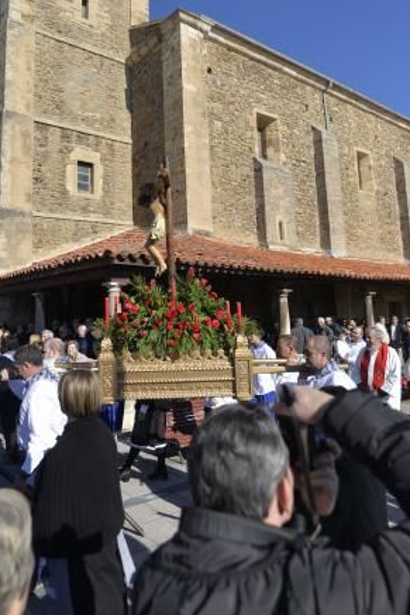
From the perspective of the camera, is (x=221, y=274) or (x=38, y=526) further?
(x=221, y=274)

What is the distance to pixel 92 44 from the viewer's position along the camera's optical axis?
54.6 feet

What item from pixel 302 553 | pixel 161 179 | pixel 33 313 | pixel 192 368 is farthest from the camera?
pixel 33 313

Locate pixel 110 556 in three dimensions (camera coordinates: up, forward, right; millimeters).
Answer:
(-1317, 2972, -514)

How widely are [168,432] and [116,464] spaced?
4242mm

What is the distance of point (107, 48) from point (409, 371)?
596 inches

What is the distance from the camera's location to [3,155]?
14.3 metres

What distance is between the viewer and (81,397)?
10.3ft

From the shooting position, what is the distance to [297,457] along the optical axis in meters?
1.47

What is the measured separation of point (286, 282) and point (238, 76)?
726 centimetres

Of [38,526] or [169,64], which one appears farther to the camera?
[169,64]

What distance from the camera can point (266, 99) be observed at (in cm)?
1788

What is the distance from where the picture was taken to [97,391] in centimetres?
319

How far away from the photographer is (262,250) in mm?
16169

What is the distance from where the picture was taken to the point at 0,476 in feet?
21.0

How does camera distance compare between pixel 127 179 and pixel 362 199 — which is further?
pixel 362 199

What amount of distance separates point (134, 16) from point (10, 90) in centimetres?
618

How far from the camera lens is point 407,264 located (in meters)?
22.3

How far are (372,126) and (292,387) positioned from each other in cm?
2316

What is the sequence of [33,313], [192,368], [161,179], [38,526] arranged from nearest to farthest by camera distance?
[38,526]
[192,368]
[161,179]
[33,313]

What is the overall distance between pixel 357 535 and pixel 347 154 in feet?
68.0

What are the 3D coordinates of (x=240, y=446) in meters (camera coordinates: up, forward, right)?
(-0.34, 1.38, 0.08)

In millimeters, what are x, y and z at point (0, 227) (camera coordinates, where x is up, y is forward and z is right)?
(2221, 14183, -5712)
